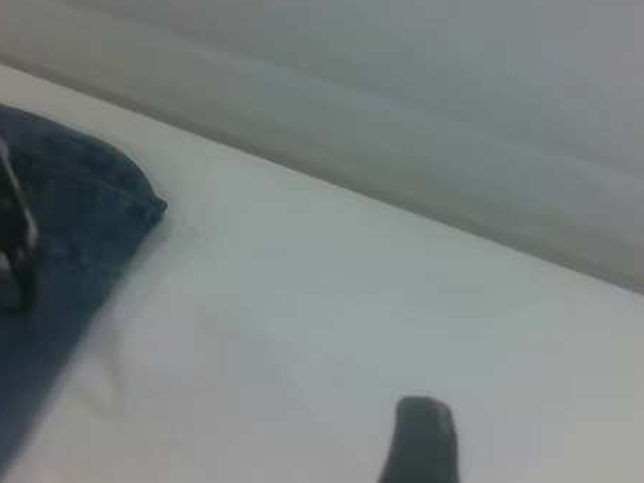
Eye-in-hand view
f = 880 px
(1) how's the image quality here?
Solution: soft and a bit blurry, dull lighting
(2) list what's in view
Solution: blue fabric, white surface, pale wall, dark gripper parts
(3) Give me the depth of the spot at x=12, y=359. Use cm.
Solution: 59.8 cm
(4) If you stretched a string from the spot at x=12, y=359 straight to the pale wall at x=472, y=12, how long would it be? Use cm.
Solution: 38.7 cm
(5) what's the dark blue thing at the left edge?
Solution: It looks like a piece of dark blue fabric, possibly denim.
